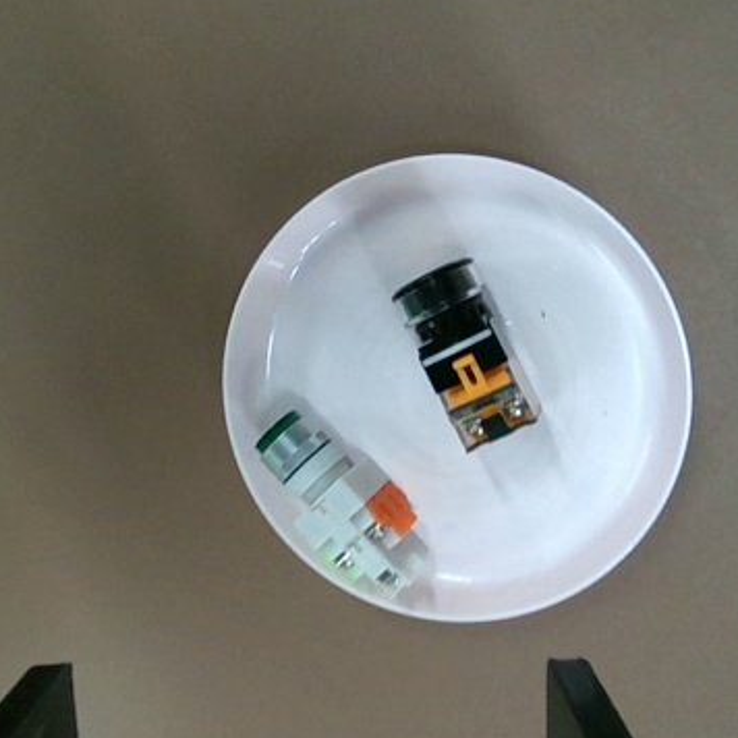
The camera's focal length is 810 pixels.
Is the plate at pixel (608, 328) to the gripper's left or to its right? Right, no doubt.
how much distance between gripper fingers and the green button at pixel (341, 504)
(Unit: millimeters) Estimated at 150 mm.
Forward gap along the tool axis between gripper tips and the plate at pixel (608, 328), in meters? 0.149 m along the approach axis.
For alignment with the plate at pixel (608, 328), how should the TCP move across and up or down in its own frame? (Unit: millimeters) The gripper should go 106 mm right and 63 mm up.
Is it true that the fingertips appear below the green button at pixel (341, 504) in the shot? Yes.
